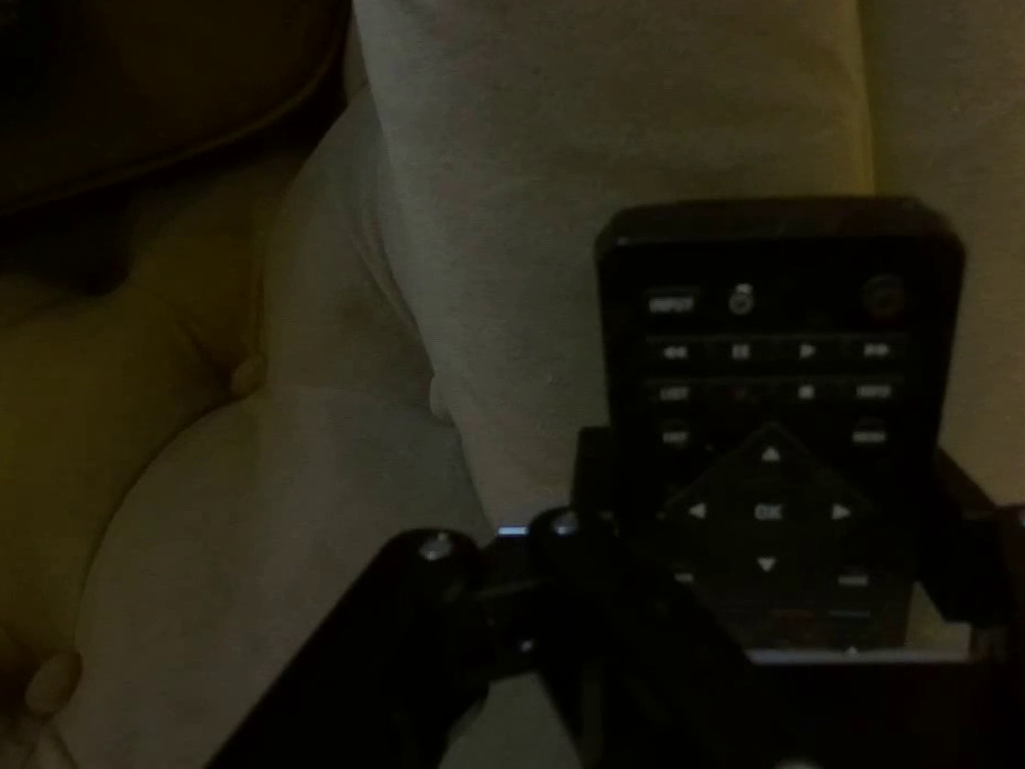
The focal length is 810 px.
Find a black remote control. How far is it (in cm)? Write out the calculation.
Pixel: (782, 298)
Edges: (611, 423), (938, 423)
Size in the image = 938 - 611 = 327 px
Real size ~ 5.4 cm
Distance from the camera = focal length * real size / size in the image = 810 * 5.4 / 327 = 13.4 cm
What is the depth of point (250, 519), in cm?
25.7
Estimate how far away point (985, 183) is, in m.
0.189
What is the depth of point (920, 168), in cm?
18.3
